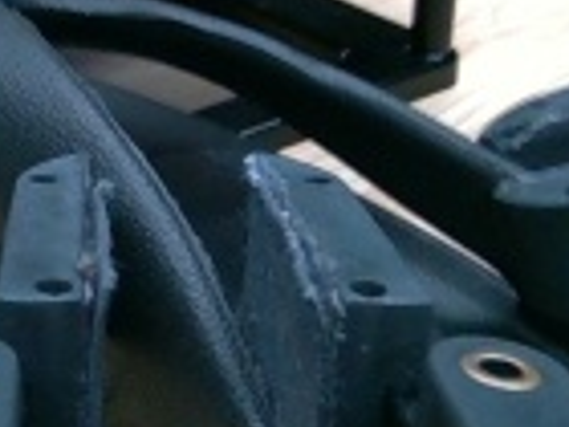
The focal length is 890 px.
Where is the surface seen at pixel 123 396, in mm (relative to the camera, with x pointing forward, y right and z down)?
(106, -20, 22)

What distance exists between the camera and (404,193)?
155 mm

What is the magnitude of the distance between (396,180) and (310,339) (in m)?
0.076

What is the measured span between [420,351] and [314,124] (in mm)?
93

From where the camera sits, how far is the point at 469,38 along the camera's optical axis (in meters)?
0.434

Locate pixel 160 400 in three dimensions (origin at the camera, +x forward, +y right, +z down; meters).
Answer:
(0.102, -0.014, 0.021)

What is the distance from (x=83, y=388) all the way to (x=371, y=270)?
29 mm

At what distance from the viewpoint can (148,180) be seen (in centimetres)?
12.2

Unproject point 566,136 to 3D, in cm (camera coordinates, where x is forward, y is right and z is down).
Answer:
(13.9, 3.9, -1.1)

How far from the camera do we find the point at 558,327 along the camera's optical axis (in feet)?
0.427

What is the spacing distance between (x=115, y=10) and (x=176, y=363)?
0.343 feet

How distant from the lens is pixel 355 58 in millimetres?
387

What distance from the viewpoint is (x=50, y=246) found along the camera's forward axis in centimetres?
8.4

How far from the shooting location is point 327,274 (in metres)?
0.085

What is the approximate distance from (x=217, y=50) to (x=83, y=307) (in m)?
0.109

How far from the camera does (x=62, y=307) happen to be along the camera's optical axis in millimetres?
76

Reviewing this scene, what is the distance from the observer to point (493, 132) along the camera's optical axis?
0.147 m
